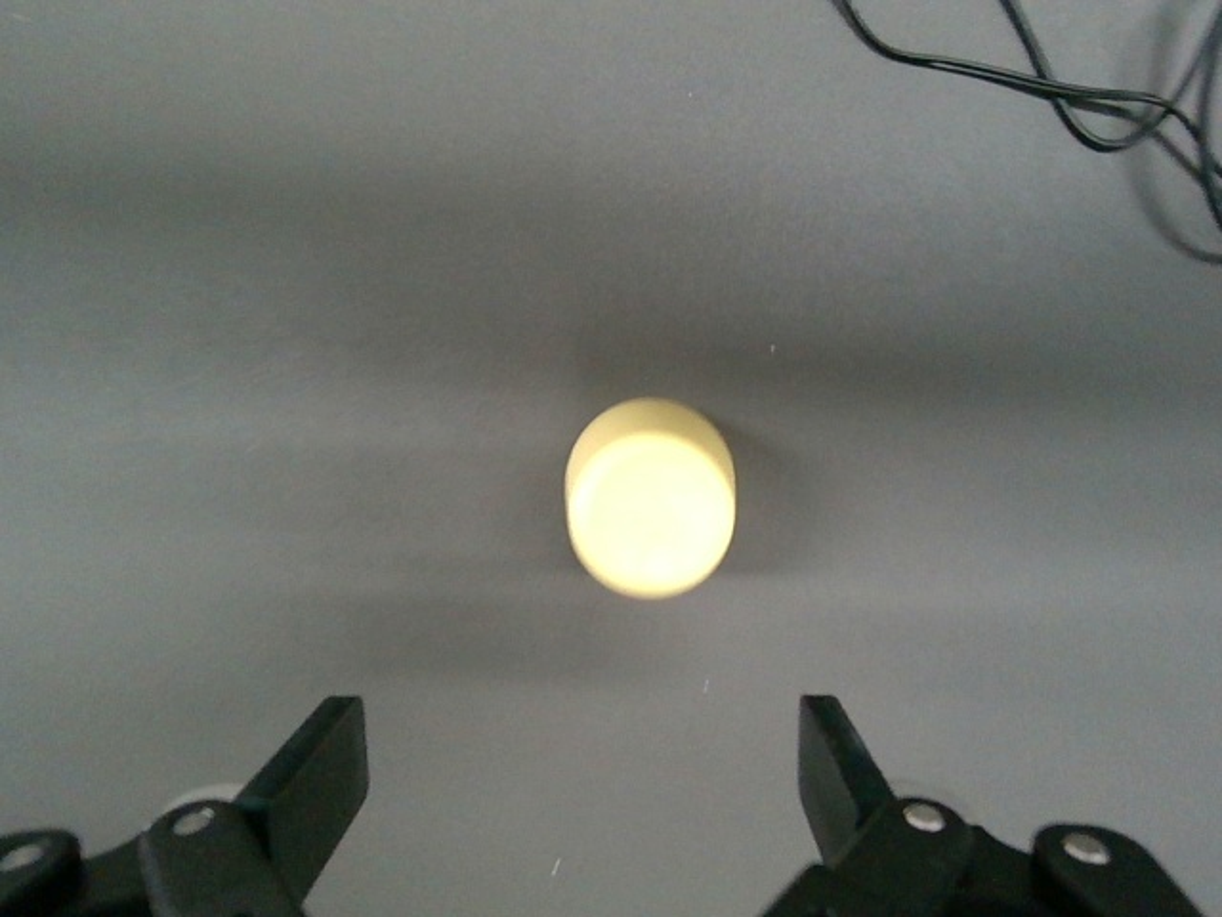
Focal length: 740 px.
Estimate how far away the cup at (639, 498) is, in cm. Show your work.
Real size ≈ 6.0 cm
Edges: (564, 498), (736, 498)
Apparent size = 736 − 564 = 172 px
Distance from the camera = focal length × real size ÷ apparent size = 740 × 6.0 ÷ 172 = 25.8 cm
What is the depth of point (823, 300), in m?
0.329
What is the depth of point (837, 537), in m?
0.341
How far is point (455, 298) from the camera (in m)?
0.333
